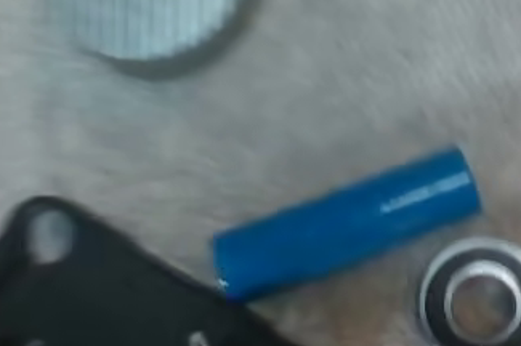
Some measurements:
Query: How wide is the blue cylinder seen at <316, 237>, so I know how far to open the claw? Answer in a sentence.
Result: Width-wise, the blue cylinder seen at <316, 237> comes in at 1.7 cm.
Query: What's the depth of the blue cylinder seen at <316, 237> in this frame? Answer in a sentence.
Result: Seen from the camera, the blue cylinder seen at <316, 237> lies at a depth of 22.0 cm.
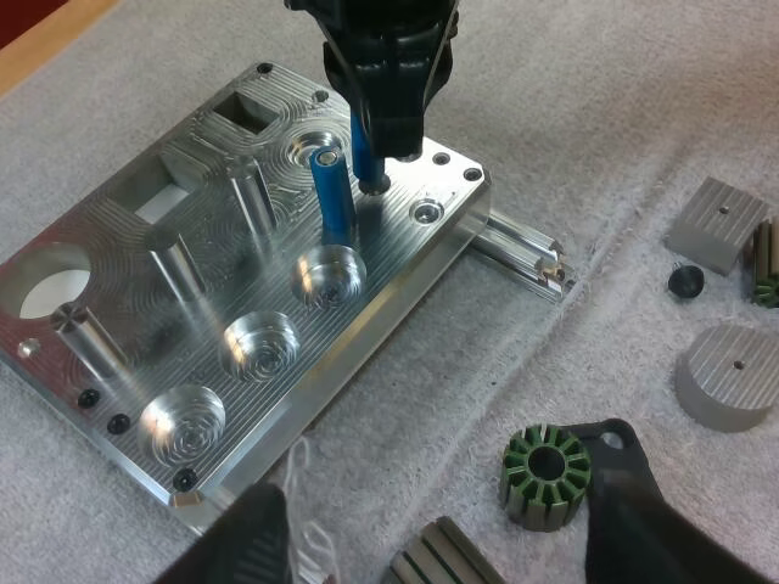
Query: What's the depth of the blue cylinder seen at <329, 161> in this frame? Answer in a sentence.
Result: Seen from the camera, the blue cylinder seen at <329, 161> lies at a depth of 35.4 cm.
